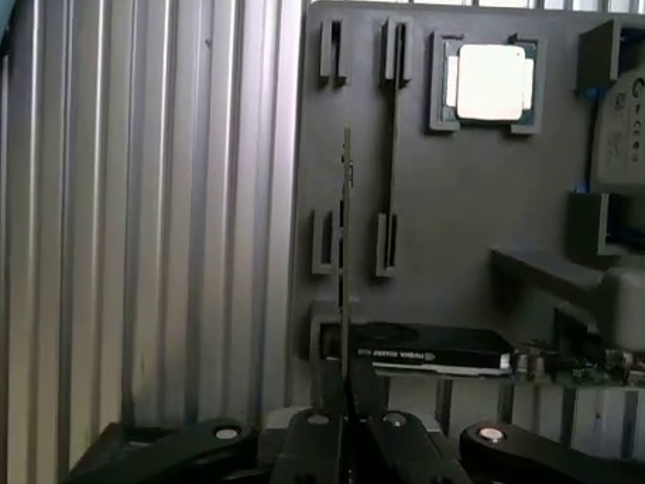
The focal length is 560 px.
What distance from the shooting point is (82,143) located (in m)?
0.33

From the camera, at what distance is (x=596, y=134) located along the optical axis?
0.33 metres

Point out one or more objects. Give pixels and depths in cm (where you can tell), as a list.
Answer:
- square silver processor (496, 83): 31.5 cm
- ram (346, 265)
- slatted aluminium table (170, 225): 33.6 cm
- flat grey fixture plate (439, 280): 33.9 cm

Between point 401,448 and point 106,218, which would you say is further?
point 106,218

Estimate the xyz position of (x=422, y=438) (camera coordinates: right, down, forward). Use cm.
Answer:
(1.8, 3.5, 10.3)

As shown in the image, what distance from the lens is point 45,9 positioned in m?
0.32

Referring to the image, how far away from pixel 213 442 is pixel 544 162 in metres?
0.29

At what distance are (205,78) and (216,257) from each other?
0.360 ft

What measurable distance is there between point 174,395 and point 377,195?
0.579 feet

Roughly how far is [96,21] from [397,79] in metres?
0.18

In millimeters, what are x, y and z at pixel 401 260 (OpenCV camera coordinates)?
(47, 11, 337)

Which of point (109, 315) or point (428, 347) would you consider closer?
point (428, 347)

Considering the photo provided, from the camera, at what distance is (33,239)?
1.092 feet

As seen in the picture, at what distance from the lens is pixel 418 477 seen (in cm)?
8.8

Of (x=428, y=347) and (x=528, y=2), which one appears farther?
(x=528, y=2)

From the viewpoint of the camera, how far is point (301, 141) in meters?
0.33

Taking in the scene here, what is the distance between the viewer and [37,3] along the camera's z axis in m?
0.32

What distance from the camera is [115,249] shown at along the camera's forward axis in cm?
33.6
